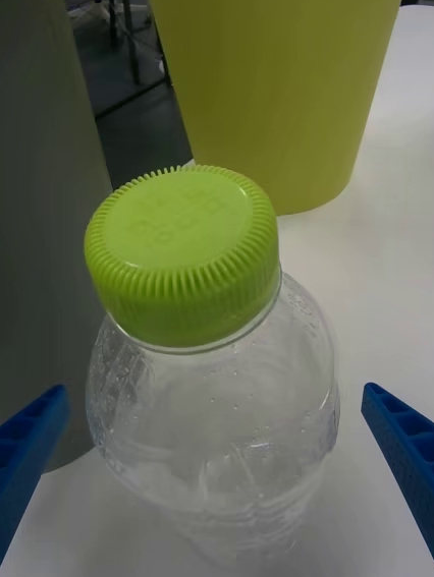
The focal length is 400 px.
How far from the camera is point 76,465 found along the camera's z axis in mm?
245

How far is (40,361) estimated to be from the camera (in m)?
0.173

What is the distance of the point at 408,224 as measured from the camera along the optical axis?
34.5cm

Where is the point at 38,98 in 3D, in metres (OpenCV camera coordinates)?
(-0.054, -0.058, 0.120)

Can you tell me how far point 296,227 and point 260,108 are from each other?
0.113 m

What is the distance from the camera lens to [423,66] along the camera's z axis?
53.3 centimetres

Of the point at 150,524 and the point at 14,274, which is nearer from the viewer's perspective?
the point at 14,274

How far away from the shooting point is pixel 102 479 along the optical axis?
9.37 inches

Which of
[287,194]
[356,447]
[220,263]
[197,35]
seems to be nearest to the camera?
[220,263]

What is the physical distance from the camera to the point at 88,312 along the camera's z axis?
0.185 m

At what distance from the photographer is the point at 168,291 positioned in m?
0.095

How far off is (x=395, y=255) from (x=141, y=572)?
278 mm

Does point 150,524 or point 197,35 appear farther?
point 197,35

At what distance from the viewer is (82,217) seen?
160 millimetres

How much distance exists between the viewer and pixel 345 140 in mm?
327

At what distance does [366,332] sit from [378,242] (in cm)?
9.3

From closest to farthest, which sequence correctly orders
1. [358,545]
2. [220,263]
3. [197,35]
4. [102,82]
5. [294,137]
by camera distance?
[220,263]
[358,545]
[197,35]
[294,137]
[102,82]

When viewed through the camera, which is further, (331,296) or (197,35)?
(331,296)

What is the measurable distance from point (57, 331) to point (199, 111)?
219 millimetres

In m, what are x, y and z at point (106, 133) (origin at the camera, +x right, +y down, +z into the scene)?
(-0.556, -0.780, 1.996)

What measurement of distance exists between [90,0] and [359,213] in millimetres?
3525

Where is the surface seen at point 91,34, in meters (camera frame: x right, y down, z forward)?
(-0.945, -1.915, 2.952)

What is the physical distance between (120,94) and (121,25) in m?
0.936
